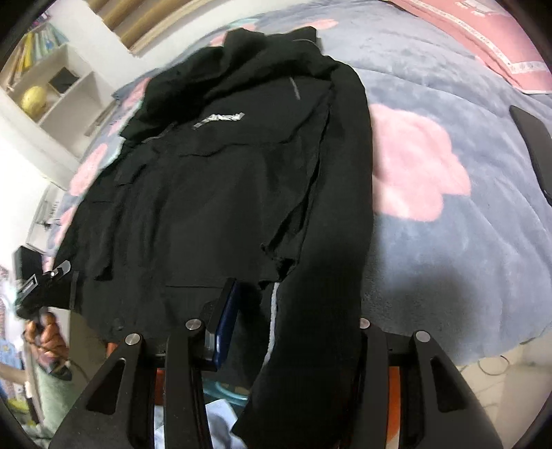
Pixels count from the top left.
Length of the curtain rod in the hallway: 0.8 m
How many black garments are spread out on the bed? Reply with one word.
One
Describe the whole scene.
A black garment is spread out on a bed with a grey-blue cover patterned with large pink flowers. Dark gripper parts reach in from the bottom of the view, and there are shelves in the upper left. Part of a pink cloth with white lines shows in the upper right corner.
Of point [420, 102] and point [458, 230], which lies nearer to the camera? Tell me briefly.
Point [458, 230] is nearer the lens.
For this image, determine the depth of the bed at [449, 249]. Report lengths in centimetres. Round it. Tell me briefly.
Around 10 cm.
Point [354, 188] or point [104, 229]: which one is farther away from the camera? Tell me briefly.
That would be point [104, 229].
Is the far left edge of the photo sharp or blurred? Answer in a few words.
Blurred and distorted.
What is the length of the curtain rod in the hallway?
The curtain rod in the hallway is 0.8 m long.
